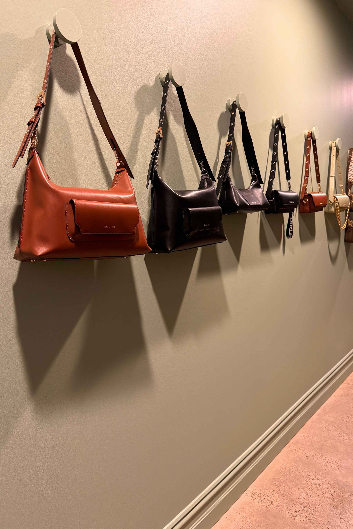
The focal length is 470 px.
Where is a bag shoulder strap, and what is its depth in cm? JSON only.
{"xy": [91, 97], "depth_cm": 113.0}
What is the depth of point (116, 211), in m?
1.05
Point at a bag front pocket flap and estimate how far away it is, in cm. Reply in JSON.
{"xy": [105, 217], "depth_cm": 103.2}
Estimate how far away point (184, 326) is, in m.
1.50
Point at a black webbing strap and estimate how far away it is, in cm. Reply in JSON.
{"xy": [188, 129], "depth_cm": 141.0}
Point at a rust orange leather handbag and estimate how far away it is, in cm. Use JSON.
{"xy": [75, 206], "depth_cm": 99.0}
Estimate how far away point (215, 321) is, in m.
1.63
